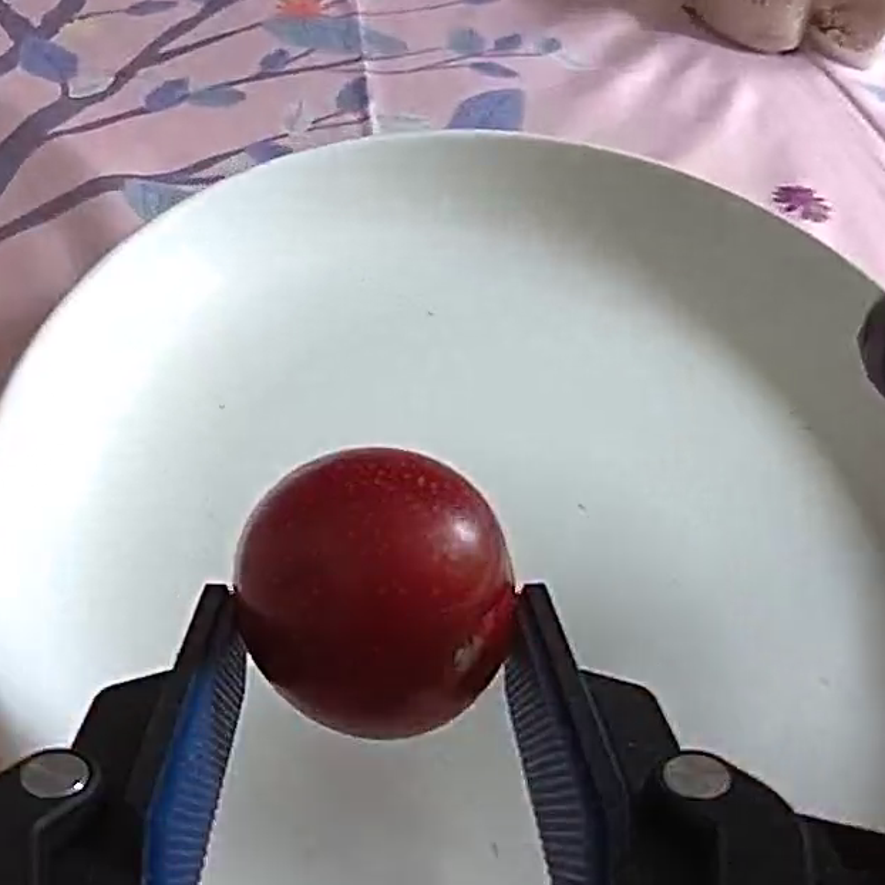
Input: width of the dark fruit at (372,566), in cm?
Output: 3.6 cm
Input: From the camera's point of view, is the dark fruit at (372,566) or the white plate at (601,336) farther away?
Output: The white plate
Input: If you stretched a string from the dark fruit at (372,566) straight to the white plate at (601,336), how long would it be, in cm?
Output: 16.2 cm
